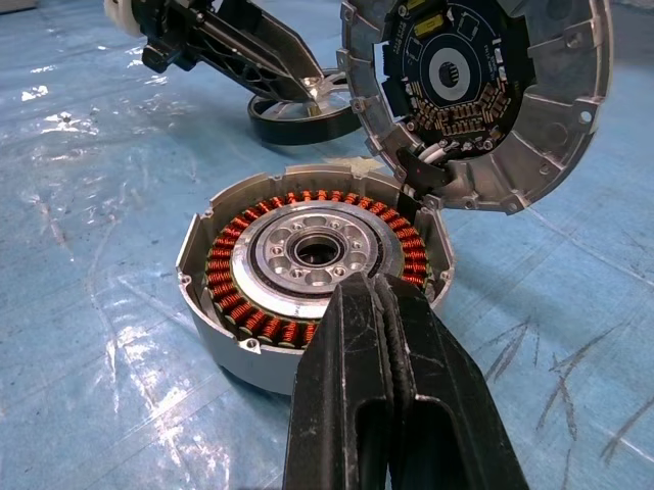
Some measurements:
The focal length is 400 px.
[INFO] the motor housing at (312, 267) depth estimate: 137 mm
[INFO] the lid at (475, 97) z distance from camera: 120 mm
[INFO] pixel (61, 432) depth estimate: 123 mm
